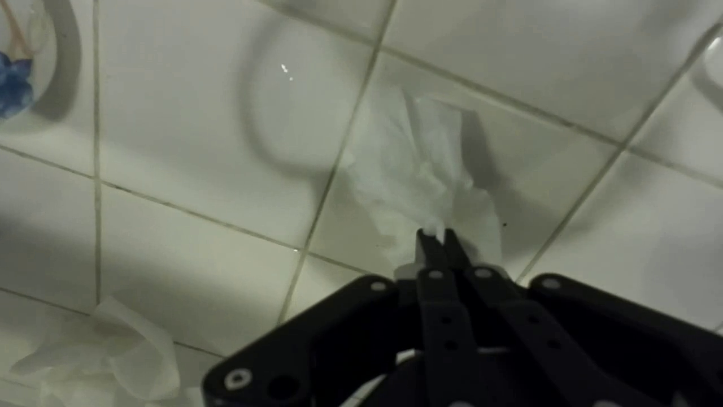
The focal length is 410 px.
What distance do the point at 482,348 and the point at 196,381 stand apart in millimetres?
259

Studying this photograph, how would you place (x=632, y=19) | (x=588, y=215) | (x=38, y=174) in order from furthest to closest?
(x=38, y=174), (x=588, y=215), (x=632, y=19)

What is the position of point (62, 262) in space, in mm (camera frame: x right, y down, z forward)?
(-180, 33, 246)

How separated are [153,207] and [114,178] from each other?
0.023m

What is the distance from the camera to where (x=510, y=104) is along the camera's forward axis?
0.559 feet

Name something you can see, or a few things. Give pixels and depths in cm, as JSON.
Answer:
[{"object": "crumpled white tissue", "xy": [406, 181], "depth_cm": 17.8}]

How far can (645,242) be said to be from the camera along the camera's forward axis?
0.653ft

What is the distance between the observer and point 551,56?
0.159 meters

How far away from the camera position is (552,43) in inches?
6.17

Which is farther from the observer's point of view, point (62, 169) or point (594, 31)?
point (62, 169)

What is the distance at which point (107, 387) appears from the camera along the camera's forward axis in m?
0.265

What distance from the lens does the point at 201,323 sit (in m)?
0.264

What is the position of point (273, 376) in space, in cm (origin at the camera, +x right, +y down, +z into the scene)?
(-1.9, 3.5, 8.6)

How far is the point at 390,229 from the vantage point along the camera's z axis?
20.0cm

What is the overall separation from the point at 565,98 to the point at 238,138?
0.142 meters

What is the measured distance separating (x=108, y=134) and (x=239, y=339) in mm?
146

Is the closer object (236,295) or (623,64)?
(623,64)

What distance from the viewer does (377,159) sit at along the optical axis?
0.183 metres
